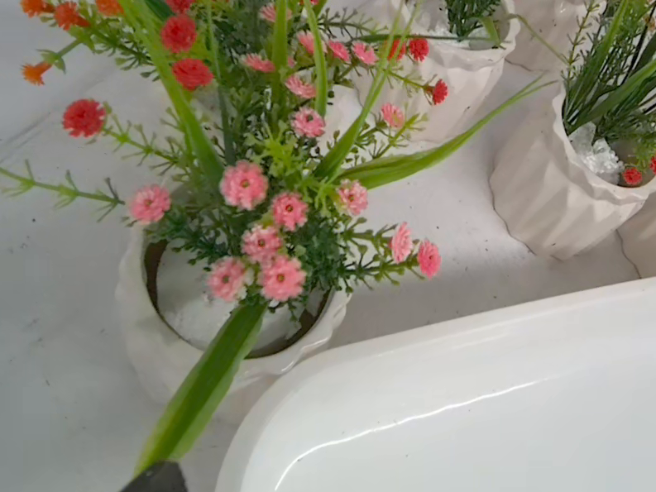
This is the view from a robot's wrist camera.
**Report the depth value at the surface at (67, 423). Measure in metres.**
0.269 m

**does the surface at (110, 432) exceed 0.2 m in distance from the camera
(Y/N)**
Y

**Between the surface at (615, 62) and the surface at (110, 432), how far is it? Measure in metres.**
0.303 m

**What is the depth value of the surface at (290, 465)? Measure in metres.**
0.277 m

**Determine whether the surface at (615, 62) is positioned at a distance of less than 0.1 m from the camera. (Y/N)**
N

